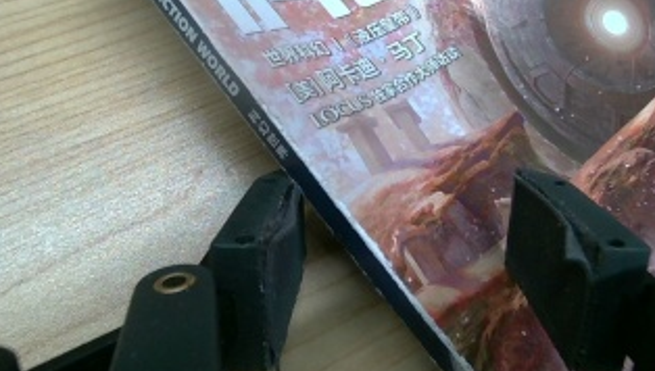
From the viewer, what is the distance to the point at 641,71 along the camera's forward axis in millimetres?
129

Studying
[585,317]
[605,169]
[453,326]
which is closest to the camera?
[585,317]

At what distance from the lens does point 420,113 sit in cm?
10.5

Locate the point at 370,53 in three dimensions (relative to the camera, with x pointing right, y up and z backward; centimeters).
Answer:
(1.1, 3.3, -11.1)

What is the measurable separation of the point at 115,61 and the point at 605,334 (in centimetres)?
12.3

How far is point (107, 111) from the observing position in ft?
0.38

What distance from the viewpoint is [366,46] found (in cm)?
11.2

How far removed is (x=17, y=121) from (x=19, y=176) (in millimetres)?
14

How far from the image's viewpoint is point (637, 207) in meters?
0.11

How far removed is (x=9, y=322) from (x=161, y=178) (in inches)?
1.61

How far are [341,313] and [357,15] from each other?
0.245ft

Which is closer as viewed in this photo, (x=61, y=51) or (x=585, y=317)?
(x=585, y=317)

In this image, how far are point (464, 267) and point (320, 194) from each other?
3.4 cm

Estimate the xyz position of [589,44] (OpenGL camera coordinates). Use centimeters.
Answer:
(7.9, 4.3, -13.0)

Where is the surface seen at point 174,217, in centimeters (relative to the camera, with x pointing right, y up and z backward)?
(-3.5, -0.7, -10.8)

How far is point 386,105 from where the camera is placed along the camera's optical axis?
0.10 meters

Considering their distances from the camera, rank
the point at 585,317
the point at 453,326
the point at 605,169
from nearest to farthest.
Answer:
the point at 585,317 → the point at 453,326 → the point at 605,169

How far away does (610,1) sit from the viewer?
0.455 ft

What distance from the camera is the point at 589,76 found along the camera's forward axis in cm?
12.5

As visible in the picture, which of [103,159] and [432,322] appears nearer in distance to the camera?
[432,322]

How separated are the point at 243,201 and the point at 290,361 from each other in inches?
1.57

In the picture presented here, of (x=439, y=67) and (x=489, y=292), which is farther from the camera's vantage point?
(x=439, y=67)

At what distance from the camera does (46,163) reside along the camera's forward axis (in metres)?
0.11
